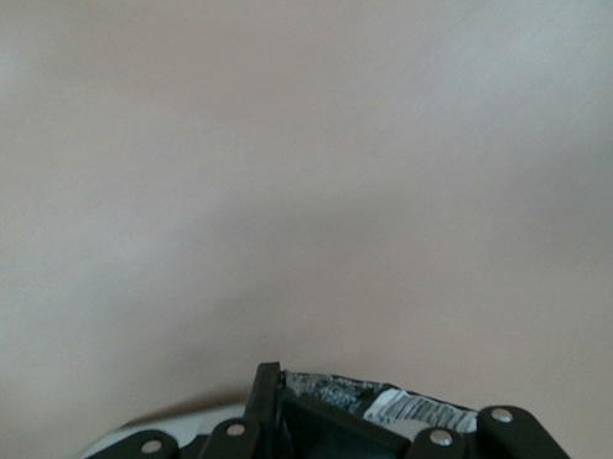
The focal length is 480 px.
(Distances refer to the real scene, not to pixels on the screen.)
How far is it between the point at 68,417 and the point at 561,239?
16.52 inches

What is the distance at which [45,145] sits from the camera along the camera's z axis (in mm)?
375

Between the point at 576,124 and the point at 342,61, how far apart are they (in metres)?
0.163

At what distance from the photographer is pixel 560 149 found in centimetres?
31.7

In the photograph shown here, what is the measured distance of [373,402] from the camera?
14.0 centimetres

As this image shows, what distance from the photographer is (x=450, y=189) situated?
13.13 inches

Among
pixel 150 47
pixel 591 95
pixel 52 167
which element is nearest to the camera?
pixel 591 95

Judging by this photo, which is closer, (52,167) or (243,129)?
(243,129)

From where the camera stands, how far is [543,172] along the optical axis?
0.321 metres

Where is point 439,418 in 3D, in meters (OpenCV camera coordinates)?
(0.038, 0.055, 0.139)

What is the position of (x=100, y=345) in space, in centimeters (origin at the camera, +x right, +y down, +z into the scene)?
(-16.8, 9.5, 39.9)

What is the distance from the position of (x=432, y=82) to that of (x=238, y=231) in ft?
0.578

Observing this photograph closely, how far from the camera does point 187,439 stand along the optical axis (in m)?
0.371

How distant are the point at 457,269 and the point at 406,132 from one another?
0.104 meters

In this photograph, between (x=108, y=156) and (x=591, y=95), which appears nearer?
(x=591, y=95)

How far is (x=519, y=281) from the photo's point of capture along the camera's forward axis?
0.338 metres

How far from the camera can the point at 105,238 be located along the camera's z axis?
15.00 inches
